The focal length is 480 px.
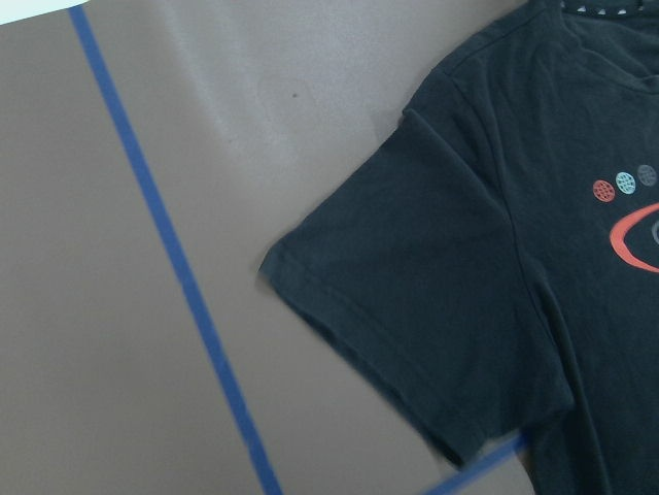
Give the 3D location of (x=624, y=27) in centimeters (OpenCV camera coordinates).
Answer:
(26.2, -19.8, 42.3)

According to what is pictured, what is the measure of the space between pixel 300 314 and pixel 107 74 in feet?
0.690

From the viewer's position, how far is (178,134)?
328mm

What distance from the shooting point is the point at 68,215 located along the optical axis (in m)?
0.305

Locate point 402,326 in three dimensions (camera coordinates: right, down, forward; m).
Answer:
(0.049, 0.052, 0.328)

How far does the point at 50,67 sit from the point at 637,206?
446 mm

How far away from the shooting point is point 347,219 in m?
0.336

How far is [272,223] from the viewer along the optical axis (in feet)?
1.075

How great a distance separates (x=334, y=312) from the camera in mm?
322

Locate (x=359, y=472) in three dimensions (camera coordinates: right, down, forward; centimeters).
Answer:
(1.9, 14.1, 30.3)

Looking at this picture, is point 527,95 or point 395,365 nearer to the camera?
point 395,365

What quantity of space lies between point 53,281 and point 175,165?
105mm

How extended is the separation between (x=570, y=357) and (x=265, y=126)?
27.3 centimetres

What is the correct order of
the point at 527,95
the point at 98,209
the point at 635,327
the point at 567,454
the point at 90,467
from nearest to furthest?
1. the point at 90,467
2. the point at 98,209
3. the point at 567,454
4. the point at 635,327
5. the point at 527,95

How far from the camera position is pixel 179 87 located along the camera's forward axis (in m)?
0.336

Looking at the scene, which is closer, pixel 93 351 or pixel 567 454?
pixel 93 351

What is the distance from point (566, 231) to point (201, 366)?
282mm

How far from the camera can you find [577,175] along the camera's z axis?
1.233 ft

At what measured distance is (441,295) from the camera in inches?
13.32

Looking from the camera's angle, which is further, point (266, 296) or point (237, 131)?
point (237, 131)

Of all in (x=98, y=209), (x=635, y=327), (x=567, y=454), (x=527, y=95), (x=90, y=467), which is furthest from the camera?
(x=527, y=95)

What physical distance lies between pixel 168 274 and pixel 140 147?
8.9 centimetres

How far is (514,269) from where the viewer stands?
1.149 ft
